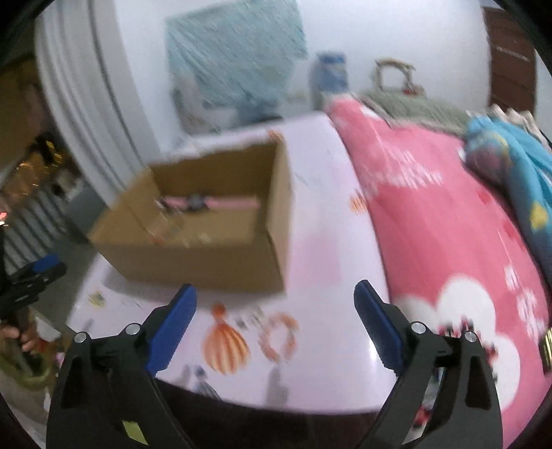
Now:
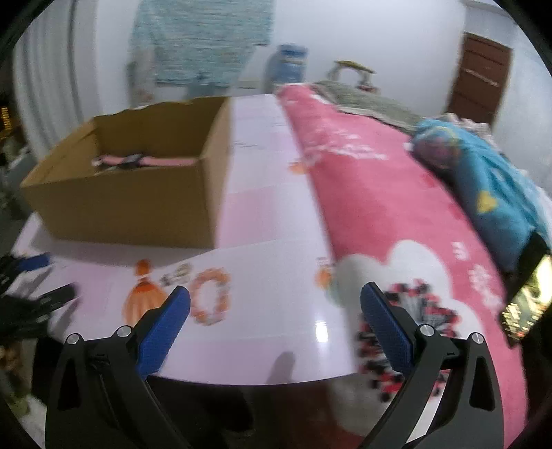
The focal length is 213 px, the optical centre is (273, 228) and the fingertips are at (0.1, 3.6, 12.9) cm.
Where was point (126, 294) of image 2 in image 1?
[205, 336]
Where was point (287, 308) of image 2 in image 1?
[346, 348]
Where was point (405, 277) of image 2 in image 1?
[452, 315]
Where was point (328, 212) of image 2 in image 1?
[385, 253]
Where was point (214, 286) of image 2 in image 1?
[283, 329]
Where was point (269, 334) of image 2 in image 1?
[330, 370]
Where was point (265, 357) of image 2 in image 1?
[325, 390]
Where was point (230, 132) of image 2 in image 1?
[289, 170]
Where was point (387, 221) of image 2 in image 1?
[440, 257]
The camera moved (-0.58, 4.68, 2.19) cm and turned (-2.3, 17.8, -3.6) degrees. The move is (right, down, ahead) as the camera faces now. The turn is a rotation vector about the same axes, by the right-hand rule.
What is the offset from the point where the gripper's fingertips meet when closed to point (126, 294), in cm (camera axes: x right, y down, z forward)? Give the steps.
In image 1: (205, 336)
Lens distortion: large, but it has little effect on this depth
With the camera's turn undone = (205, 336) rotated by (2.3, -17.8, 3.6) degrees = (116, 336)
Disparity in y = 336 - 294 = 42 px
Pixels from centre = 336 - 228 = 108 px
Depth = (focal length * move down - pixels from centre * move ahead) / disparity = (213 * 4.68 - 108 * 2.19) / 42 = (996.84 - 236.52) / 42 = 760.32 / 42 = 18.1 cm
Right of the camera: about -15.8 cm
Down from the camera: about 7.1 cm
Offset = (right, down, depth) - fingertips = (-15.8, 7.1, 18.1) - (0.1, 3.6, 12.9) = (-15.9, 3.5, 5.2) cm
Between the fingers? no
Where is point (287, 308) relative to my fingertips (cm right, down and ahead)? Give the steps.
In image 1: (346, 348)
Lens distortion: too large to triangulate
Depth: about 17.9 cm
Right of the camera: about 1.2 cm
Down from the camera: about 7.1 cm
Offset = (right, down, depth) - fingertips = (1.2, 7.1, 17.9) - (0.1, 3.6, 12.9) = (1.1, 3.5, 5.0) cm
Between the fingers? no
